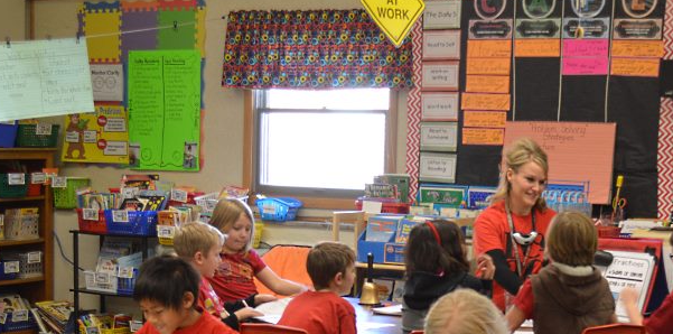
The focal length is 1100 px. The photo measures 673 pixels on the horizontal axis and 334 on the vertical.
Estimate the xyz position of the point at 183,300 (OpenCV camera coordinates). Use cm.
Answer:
(-50, 43, 352)

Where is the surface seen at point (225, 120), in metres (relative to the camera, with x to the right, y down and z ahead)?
(-0.83, -0.35, 8.20)

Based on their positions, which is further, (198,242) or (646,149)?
(646,149)

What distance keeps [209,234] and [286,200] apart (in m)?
3.36

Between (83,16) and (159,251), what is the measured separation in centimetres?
209

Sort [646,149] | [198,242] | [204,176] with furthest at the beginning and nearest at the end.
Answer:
[204,176], [646,149], [198,242]

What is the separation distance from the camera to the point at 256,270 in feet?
17.9

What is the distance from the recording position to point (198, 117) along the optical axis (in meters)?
8.27

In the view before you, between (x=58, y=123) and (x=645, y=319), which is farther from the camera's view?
(x=58, y=123)

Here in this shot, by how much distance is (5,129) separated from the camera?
8.20 metres

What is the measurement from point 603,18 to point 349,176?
6.79ft

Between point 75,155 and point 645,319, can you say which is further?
point 75,155

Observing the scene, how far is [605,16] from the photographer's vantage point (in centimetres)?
702

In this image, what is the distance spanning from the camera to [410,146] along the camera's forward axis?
760 cm

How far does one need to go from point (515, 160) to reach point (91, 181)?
4790mm

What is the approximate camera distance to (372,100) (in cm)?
782

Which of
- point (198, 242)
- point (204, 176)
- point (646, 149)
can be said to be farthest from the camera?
point (204, 176)

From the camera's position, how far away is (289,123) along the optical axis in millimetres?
8119

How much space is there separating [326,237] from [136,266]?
1.39 metres

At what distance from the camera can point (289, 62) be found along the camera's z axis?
788 cm

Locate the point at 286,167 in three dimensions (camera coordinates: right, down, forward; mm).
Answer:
(-375, 4, 8161)

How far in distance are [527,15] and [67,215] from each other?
3.98 m

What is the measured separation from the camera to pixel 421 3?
662 cm
